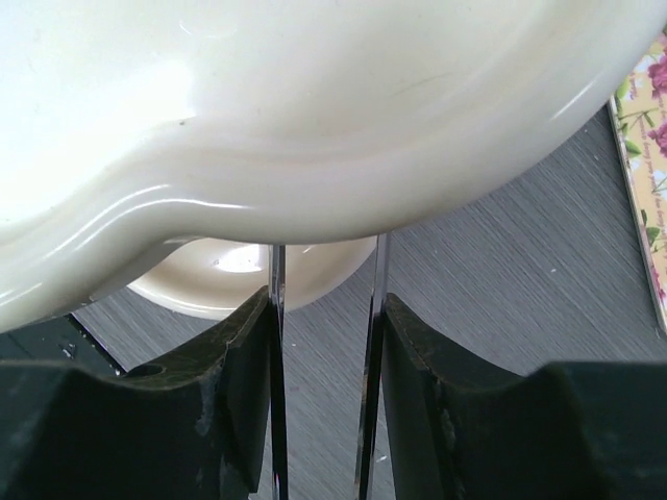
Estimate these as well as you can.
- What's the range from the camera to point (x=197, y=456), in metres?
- 0.064 m
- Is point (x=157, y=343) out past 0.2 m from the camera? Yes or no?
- yes
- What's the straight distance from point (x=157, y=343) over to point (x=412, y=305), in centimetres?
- 19.2 cm
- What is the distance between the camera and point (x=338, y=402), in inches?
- 12.1 in
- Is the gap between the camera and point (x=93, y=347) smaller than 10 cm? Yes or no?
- no
